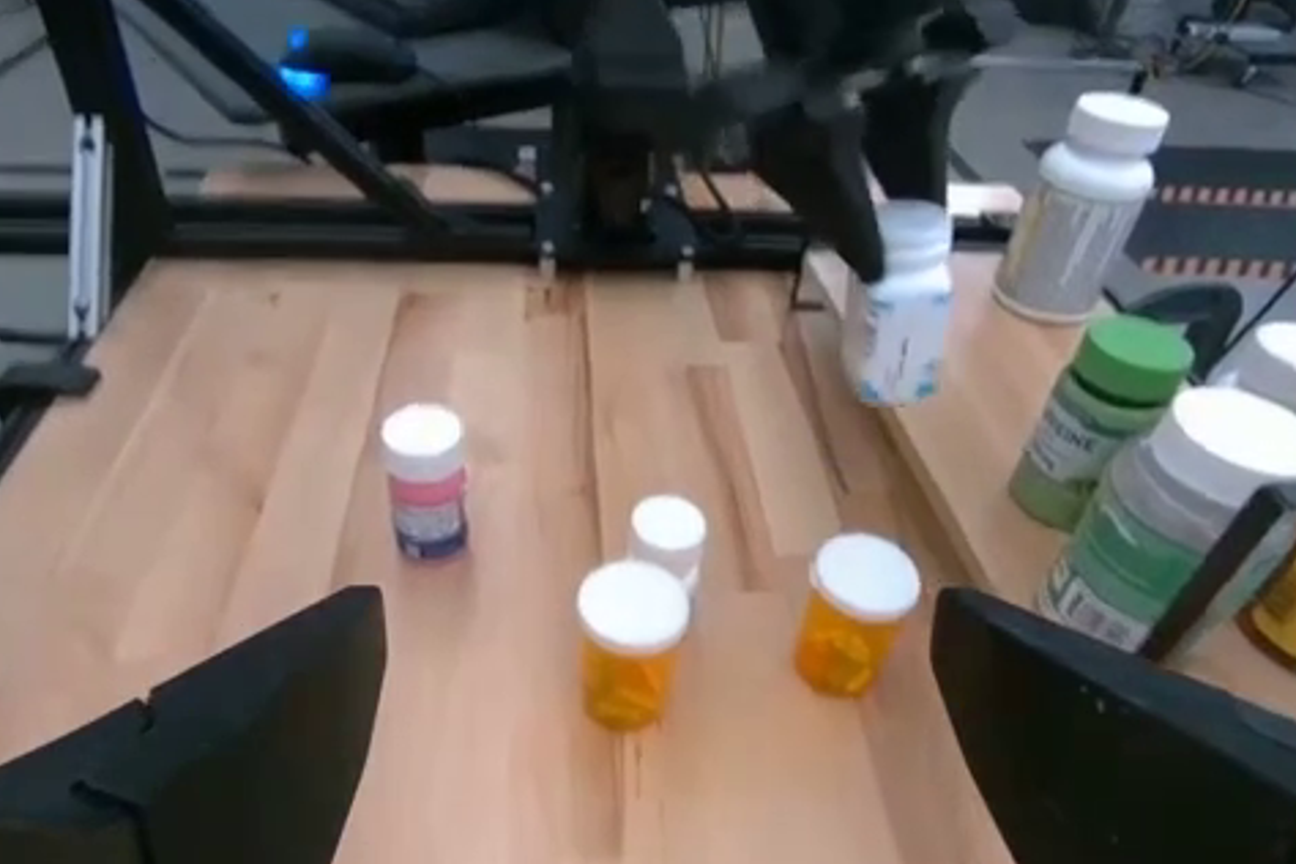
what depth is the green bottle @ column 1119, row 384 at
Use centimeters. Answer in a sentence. Along the camera's viewing axis, the green bottle @ column 1119, row 384 is 38.9 centimeters out.
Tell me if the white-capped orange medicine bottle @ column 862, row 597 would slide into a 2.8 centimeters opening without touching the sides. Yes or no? No.
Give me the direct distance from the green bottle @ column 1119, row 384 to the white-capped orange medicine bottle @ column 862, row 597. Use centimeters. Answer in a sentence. Between the green bottle @ column 1119, row 384 and the white-capped orange medicine bottle @ column 862, row 597, the distance is 15.1 centimeters.
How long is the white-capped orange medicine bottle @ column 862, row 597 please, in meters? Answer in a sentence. Judging from the image, the white-capped orange medicine bottle @ column 862, row 597 is about 0.075 meters long.
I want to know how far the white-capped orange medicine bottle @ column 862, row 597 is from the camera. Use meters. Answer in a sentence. In camera coordinates, the white-capped orange medicine bottle @ column 862, row 597 has a depth of 0.372 meters.
